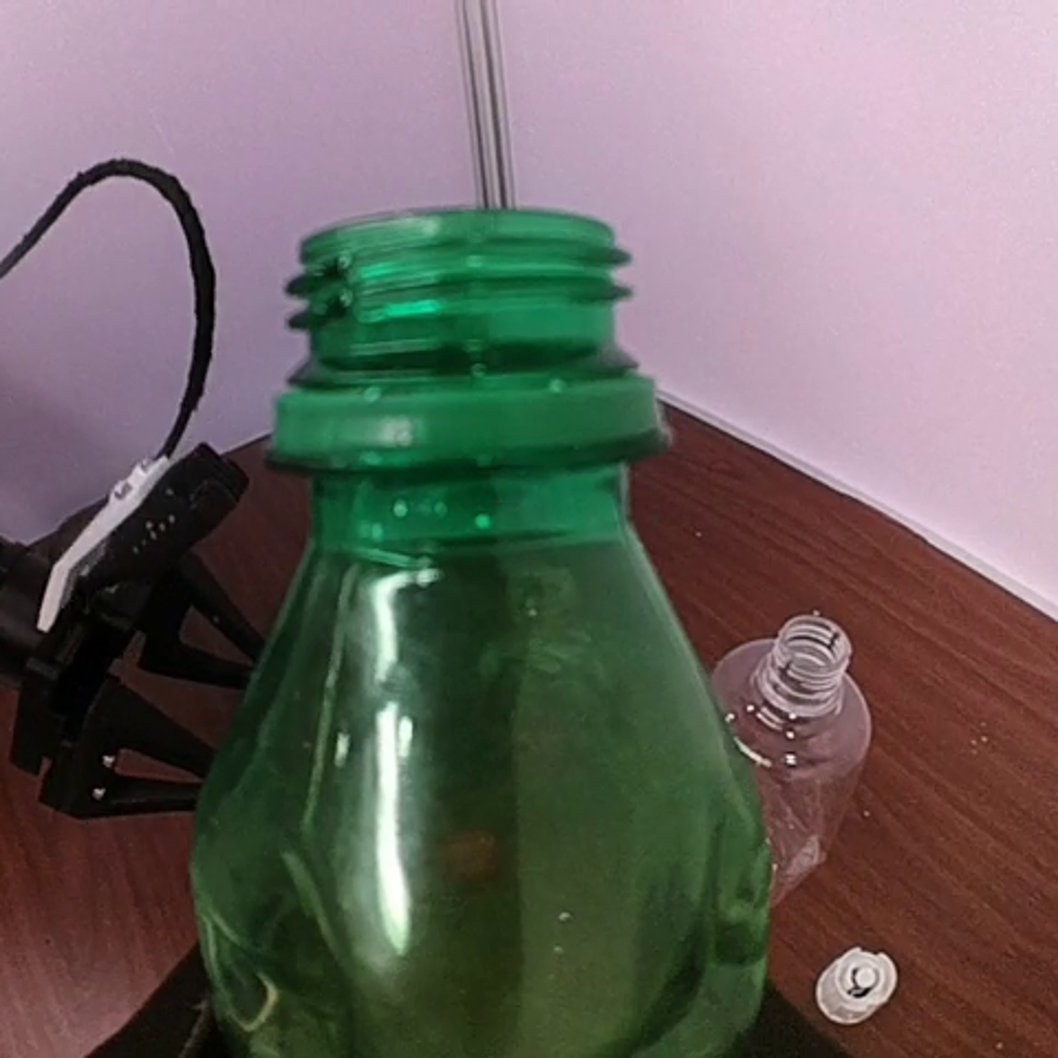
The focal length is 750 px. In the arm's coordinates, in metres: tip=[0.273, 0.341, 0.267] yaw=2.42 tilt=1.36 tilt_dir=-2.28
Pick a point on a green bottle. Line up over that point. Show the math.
Green bottle: at (481, 836)
Spot straight below the gripper: (463, 925)
Error right in the picture ≈ 0.006 m
Error up in the picture ≈ -0.015 m, after correcting for the viewing angle (in raw pixels, the point is above the landing spot)
Picture right, in the arm's axes = (cos(yaw), sin(yaw)) = (cos(2.42), sin(2.42)) = (-0.751, 0.661)
Picture up, in the arm's axes = (-sin(yaw), cos(yaw)) = (-0.661, -0.751)
Move = error right × picture right + error up × picture up = 0.006 × (-0.751, 0.661) + (-0.015) × (-0.661, -0.751) = (0.005, 0.015) m
Goal = tip + move = (0.273, 0.341) + (0.005, 0.015) = (0.278, 0.356) m
Length of the move = √(0.005² + 0.015²) = 0.016 m
Lined up to begin with (within 0.02 m)? 0.016 < 0.02, so yes
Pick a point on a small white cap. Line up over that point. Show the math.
Small white cap: at (860, 981)
Spot straight below the gripper: (463, 925)
Error right in the picture ≈ 0.152 m
Error up in the picture ≈ 0.044 m, after correcting for the viewing angle (in raw pixels, the point is below the landing spot)
Picture right, in the arm's axes = (cos(yaw), sin(yaw)) = (cos(2.42), sin(2.42)) = (-0.751, 0.661)
Picture up, in the arm's axes = (-sin(yaw), cos(yaw)) = (-0.661, -0.751)
Move = error right × picture right + error up × picture up = 0.152 × (-0.751, 0.661) + 0.044 × (-0.661, -0.751) = (-0.143, 0.067) m
Goal = tip + move = (0.273, 0.341) + (-0.143, 0.067) = (0.130, 0.408) m
Length of the move = √((-0.143)² + 0.067²) = 0.158 m
Lined up to begin with (within 0.02 m)? 0.158 ≥ 0.02, so no
